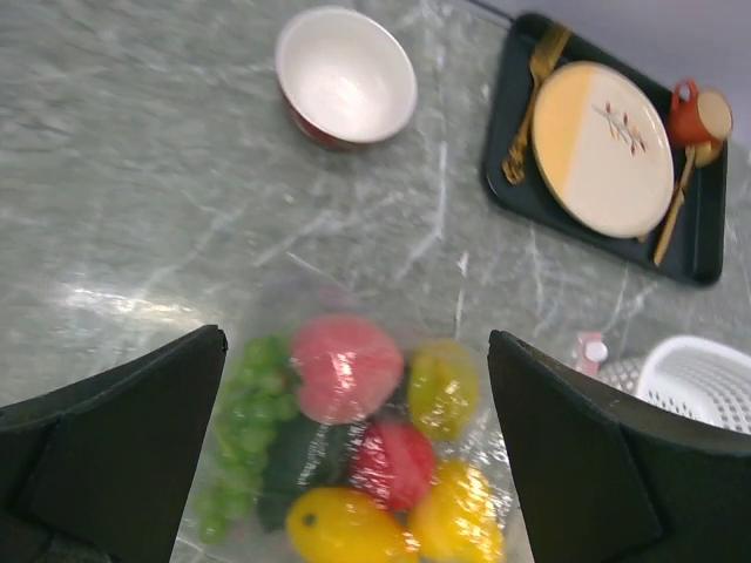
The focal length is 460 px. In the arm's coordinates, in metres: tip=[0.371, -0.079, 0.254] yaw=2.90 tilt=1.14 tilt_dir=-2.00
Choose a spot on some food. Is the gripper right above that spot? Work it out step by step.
Food: at (337, 524)
Going straight down, the gripper lands at: (265, 365)
Error right in the picture ≈ 0.042 m
Error up in the picture ≈ -0.097 m
Picture right, in the arm's axes = (cos(yaw), sin(yaw)) = (cos(2.90), sin(2.90)) = (-0.971, 0.239)
Picture up, in the arm's axes = (-sin(yaw), cos(yaw)) = (-0.239, -0.971)
Move = error right × picture right + error up × picture up = 0.042 × (-0.971, 0.239) + (-0.097) × (-0.239, -0.971) = (-0.018, 0.104) m
New position = tip + move = (0.371, -0.079) + (-0.018, 0.104) = (0.353, 0.025) m
Length of the move = √((-0.018)² + 0.104²) = 0.106 m
Lined up (within 0.02 m)? 0.106 ≥ 0.02, so no
